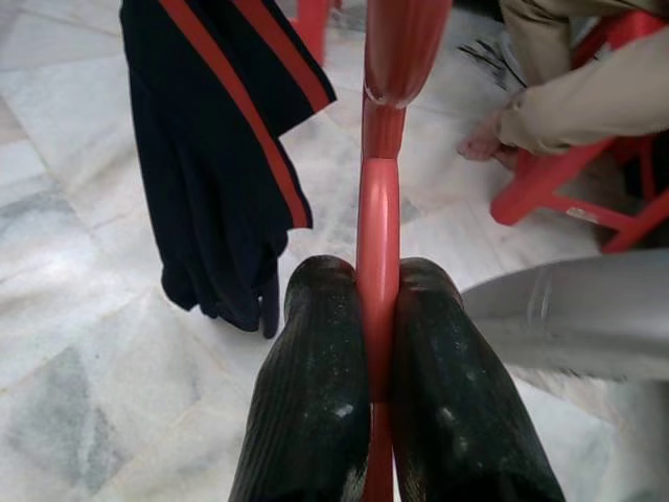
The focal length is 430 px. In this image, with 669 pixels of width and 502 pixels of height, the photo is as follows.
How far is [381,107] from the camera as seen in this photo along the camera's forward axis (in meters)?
0.084

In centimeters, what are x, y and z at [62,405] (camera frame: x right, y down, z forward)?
(-47.8, 27.3, 73.8)

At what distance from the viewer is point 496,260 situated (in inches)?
38.13

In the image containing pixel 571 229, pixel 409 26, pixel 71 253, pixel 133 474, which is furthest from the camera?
pixel 571 229

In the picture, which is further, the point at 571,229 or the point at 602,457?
the point at 571,229

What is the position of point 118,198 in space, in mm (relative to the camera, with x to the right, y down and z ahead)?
(-474, -109, 925)

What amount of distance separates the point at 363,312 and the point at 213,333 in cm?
79.4

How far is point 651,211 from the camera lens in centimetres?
92.2

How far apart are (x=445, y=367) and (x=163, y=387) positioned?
815 millimetres

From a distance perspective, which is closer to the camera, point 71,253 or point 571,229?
point 71,253

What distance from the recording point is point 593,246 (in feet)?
3.368

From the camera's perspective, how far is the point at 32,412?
72.9 cm

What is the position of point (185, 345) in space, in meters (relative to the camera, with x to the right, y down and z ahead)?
(-0.286, 0.184, 0.805)

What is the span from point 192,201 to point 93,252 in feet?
2.073

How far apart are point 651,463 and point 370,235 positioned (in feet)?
3.424

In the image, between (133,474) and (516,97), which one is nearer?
(133,474)

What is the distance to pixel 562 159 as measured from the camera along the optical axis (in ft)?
2.823

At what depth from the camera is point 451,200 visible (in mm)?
1018

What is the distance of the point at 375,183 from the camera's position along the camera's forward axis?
9.0 centimetres

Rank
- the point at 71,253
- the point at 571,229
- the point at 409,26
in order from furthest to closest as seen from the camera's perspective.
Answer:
the point at 571,229, the point at 71,253, the point at 409,26

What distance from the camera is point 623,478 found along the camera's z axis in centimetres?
81.2

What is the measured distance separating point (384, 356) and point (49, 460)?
2.805 ft

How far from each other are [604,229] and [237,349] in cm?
91.2
